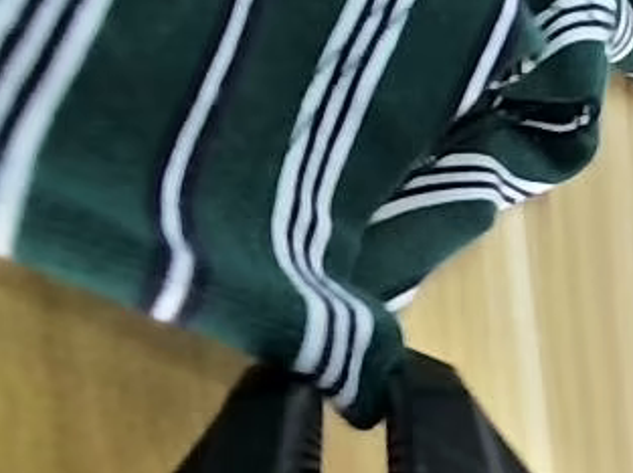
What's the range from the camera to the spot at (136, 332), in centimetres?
9.8 centimetres
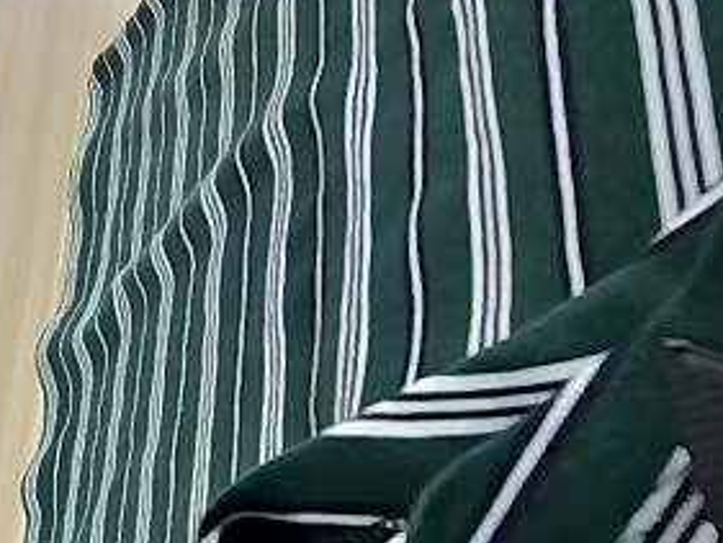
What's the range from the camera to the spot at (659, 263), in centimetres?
12.0 centimetres
